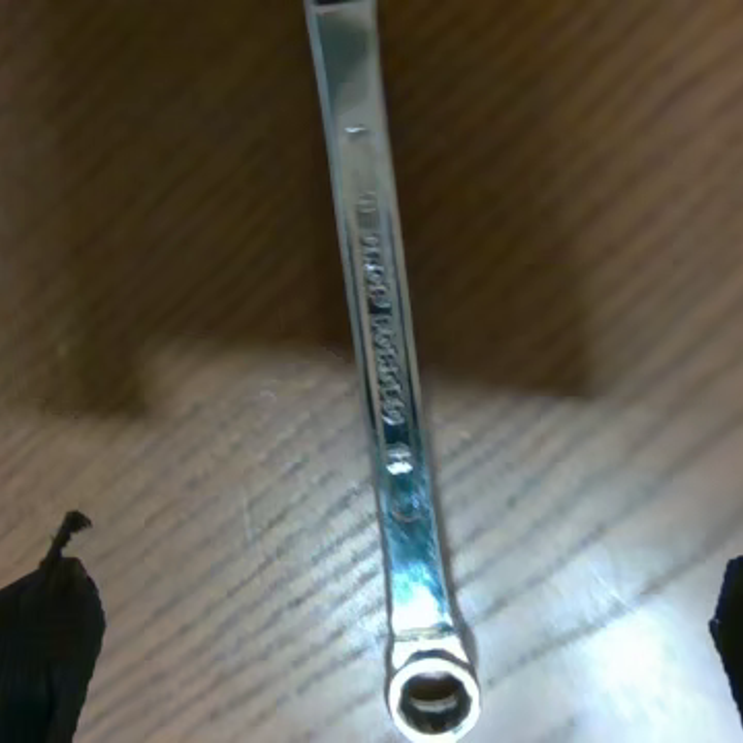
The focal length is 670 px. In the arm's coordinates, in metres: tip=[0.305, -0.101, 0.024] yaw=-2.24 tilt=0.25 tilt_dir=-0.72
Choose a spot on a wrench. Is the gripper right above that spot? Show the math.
Wrench: at (434, 698)
Spot straight below the gripper: (400, 517)
Offset right in the image ≈ 0.007 m
Offset up in the image ≈ -0.040 m
Image right, in the arm's axes = (cos(yaw), sin(yaw)) = (cos(-2.24), sin(-2.24)) = (-0.620, -0.784)
Image up, in the arm's axes = (-sin(yaw), cos(yaw)) = (0.784, -0.620)
Move = offset right × image right + offset up × image up = 0.007 × (-0.620, -0.784) + (-0.040) × (0.784, -0.620) = (-0.036, 0.019) m
Target = tip + move = (0.305, -0.101) + (-0.036, 0.019) = (0.269, -0.082) m
Distance to move = √((-0.036)² + 0.019²) = 0.041 m
Lined up (within 0.02 m)? 0.041 ≥ 0.02, so no
